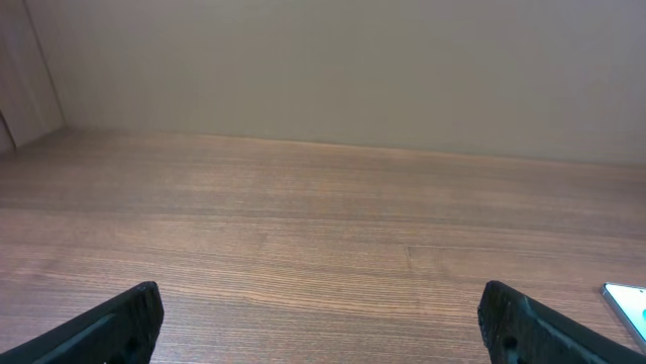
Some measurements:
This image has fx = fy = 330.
- left or right the phone located at (x=624, y=296): right
- the phone located at (x=624, y=296) distance along gripper axis: 0.174 metres
